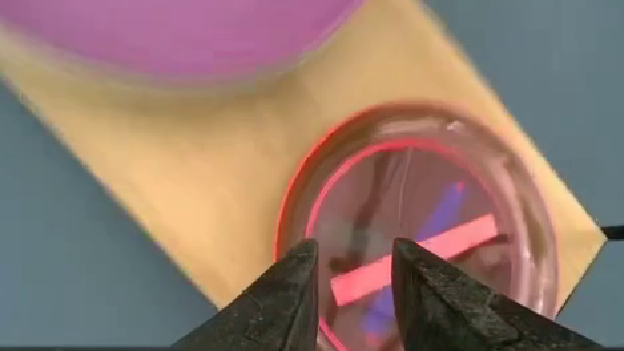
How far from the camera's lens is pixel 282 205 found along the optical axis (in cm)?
19.9

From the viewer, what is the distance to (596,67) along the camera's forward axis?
34.4cm

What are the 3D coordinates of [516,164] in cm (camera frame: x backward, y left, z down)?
(-23.9, -11.5, -0.6)

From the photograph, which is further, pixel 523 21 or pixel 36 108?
pixel 523 21

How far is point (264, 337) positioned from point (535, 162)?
0.238m

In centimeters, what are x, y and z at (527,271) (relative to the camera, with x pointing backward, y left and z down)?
(-22.7, -11.6, 5.2)

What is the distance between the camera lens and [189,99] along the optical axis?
0.656 ft

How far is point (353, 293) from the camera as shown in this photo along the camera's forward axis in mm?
199

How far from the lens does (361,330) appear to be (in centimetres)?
19.7

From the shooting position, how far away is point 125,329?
210 mm

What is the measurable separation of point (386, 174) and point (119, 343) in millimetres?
155

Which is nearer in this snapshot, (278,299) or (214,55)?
(278,299)

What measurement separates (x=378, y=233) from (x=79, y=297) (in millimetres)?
148

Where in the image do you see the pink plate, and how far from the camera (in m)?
(426, 229), 0.217 m

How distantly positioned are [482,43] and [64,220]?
29.1cm

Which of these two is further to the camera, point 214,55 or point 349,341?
point 349,341

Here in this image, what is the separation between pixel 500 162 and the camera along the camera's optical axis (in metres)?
0.238

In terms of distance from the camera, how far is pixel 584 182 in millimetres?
316
